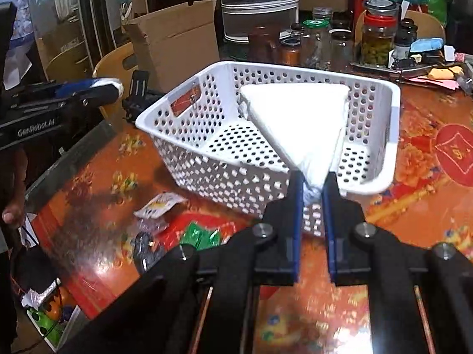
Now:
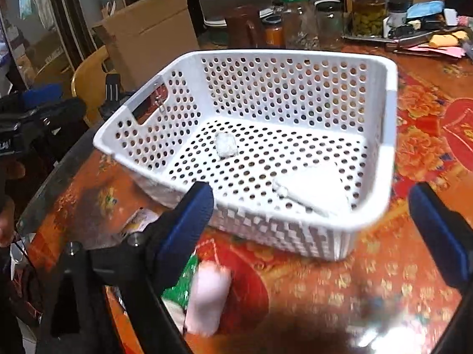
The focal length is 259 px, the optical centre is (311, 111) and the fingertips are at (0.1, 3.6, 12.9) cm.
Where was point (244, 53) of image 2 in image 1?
[272, 68]
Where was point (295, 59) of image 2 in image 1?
[317, 77]
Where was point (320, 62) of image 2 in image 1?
[338, 82]
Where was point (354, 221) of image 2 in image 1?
[367, 188]
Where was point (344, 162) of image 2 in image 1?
[350, 166]
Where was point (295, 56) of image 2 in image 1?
[317, 74]
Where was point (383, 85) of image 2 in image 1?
[389, 104]
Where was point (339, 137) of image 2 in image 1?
[347, 146]
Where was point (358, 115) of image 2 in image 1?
[364, 129]
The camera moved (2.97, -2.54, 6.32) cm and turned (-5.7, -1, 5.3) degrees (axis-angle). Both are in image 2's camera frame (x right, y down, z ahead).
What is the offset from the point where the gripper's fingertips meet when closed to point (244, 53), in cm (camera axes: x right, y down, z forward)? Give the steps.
Same point in image 1: (272, 68)
Lens distortion: too large to triangulate
Depth by eye ≈ 33.5 cm
Right of the camera ≈ -9.1 cm
Down from the camera ≈ -7.8 cm
From the fingertips = (right, down, depth) − fingertips = (-9.1, -7.8, 33.5) − (0.1, 3.6, 12.9) = (-9.2, -11.4, 20.6) cm
Between the fingers? no
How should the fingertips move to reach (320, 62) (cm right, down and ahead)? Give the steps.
Same point in image 1: (338, 82)
Lens distortion: small
Corrected for the turn = (338, 82) rotated by (5.7, 1, -5.3) degrees = (339, 53)
Parallax in x = 339 − 320 = 19 px
Pixels from centre = 339 − 311 = 28 px
Depth = (focal length × move right − pixels from centre × move ahead) ÷ parallax = (259 × 2.97 − 28 × 6.32) ÷ 19 = (769.23 − 176.96) ÷ 19 = 592.27 ÷ 19 = 31.2 cm
Right of the camera = (x − centre x) × depth ÷ focal length = (320 − 311) × 31.2 ÷ 259 = 1.1 cm
Down from the camera = (y − centre y) × depth ÷ focal length = (62 − 111) × 31.2 ÷ 259 = -5.9 cm
From the fingertips = (right, down, depth) − fingertips = (1.1, -5.9, 31.2) − (0.1, 3.6, 12.9) = (1.0, -9.5, 18.3) cm
Between the fingers? no
